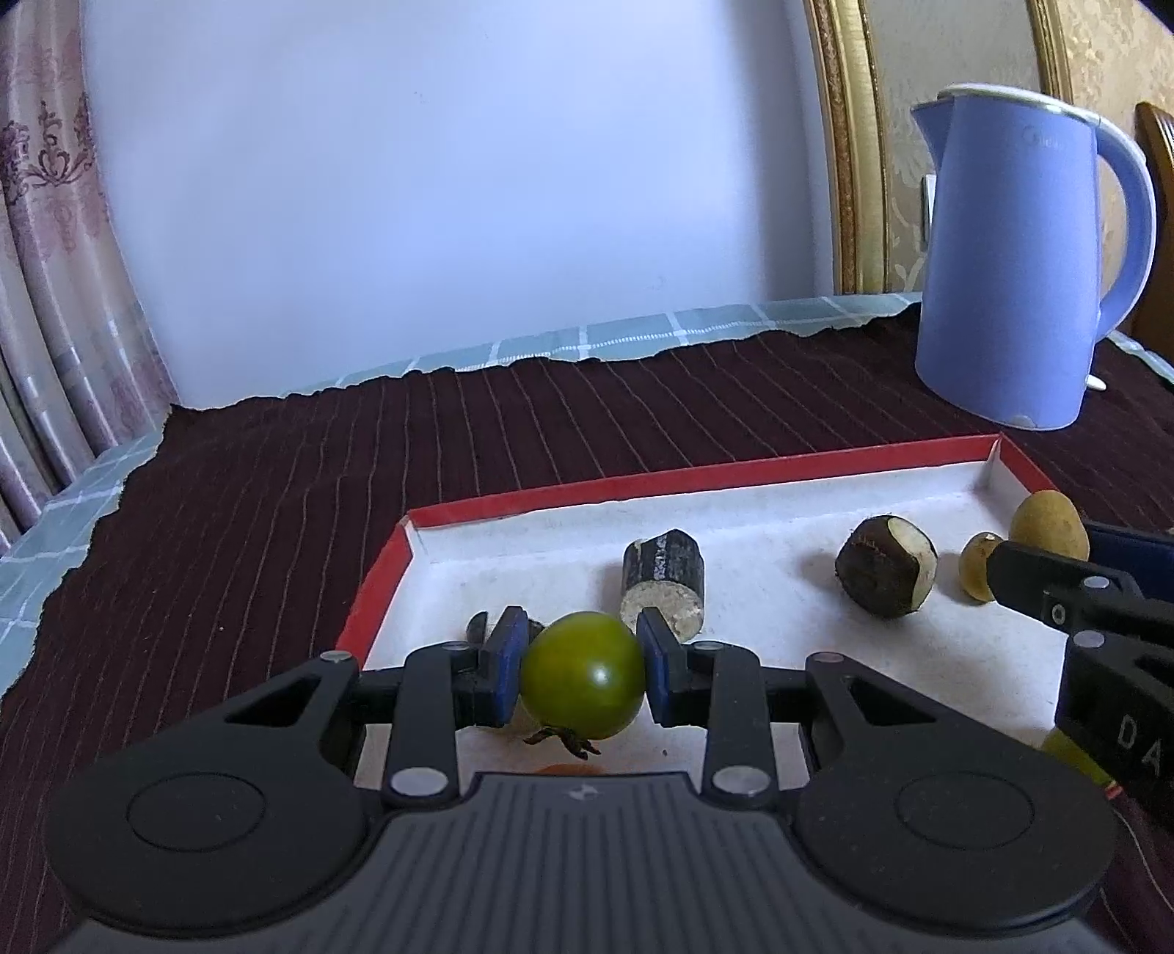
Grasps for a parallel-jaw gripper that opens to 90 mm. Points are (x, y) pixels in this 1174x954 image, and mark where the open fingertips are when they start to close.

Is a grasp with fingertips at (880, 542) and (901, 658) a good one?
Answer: Yes

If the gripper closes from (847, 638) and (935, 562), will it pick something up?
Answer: Yes

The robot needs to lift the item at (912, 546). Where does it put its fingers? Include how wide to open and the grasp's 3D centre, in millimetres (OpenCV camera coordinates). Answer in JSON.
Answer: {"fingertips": [[810, 549], [955, 630]], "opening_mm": 75, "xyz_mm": [122, 40, 197]}

